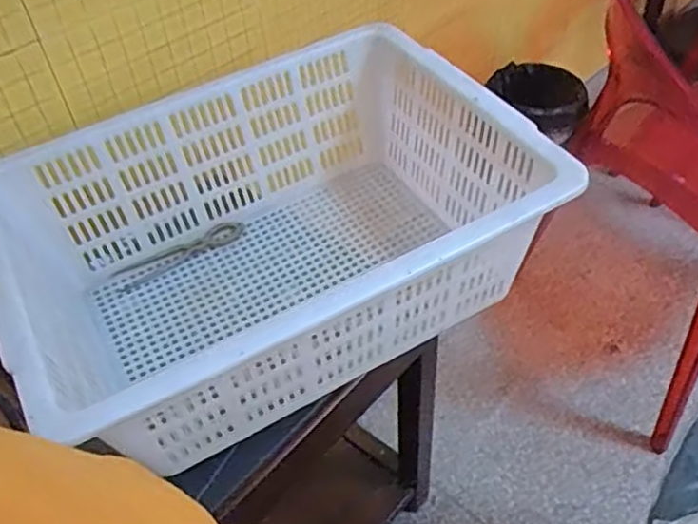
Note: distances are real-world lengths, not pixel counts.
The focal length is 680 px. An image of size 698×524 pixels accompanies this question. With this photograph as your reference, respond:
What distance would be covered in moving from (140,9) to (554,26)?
48.42 inches

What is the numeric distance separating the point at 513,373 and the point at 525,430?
5.65 inches

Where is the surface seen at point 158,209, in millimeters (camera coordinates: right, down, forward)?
(-247, -67, 891)

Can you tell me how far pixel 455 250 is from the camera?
1.978ft

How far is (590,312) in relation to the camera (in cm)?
148.8

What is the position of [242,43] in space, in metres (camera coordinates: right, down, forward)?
(-0.169, -0.349, 1.101)

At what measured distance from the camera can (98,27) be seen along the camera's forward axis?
36.06 inches

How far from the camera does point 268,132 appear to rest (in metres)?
0.91

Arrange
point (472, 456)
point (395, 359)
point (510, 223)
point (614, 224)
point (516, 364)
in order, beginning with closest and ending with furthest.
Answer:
point (510, 223) < point (395, 359) < point (472, 456) < point (516, 364) < point (614, 224)

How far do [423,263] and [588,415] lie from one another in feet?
2.81

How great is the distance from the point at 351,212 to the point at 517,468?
607 millimetres

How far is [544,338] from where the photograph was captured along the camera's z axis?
144.6 cm

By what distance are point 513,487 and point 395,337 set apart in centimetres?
62.8

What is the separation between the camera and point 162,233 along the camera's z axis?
0.92 meters

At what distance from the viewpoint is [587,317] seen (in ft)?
4.84

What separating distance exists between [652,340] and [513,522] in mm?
519

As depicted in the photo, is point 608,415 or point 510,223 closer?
point 510,223

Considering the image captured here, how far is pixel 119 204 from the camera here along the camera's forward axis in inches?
33.84

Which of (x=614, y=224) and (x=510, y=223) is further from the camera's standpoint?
(x=614, y=224)

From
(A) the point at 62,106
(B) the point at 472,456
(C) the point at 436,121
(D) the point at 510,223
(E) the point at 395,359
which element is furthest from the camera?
(B) the point at 472,456

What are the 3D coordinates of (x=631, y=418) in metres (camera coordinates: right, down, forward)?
(0.541, 0.300, 1.266)

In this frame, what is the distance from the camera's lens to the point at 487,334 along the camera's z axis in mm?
1465

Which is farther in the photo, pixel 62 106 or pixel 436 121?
pixel 62 106
